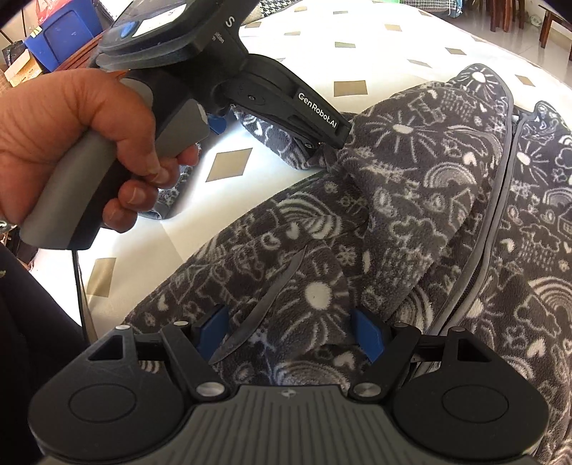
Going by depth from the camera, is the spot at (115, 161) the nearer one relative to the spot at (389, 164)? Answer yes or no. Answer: yes
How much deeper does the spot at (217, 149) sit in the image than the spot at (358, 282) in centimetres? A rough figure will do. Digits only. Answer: 12
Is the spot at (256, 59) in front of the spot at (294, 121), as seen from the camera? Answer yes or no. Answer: yes
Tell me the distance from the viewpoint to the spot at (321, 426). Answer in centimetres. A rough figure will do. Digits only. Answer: 4
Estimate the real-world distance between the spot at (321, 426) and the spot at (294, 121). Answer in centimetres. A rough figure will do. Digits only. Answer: 16
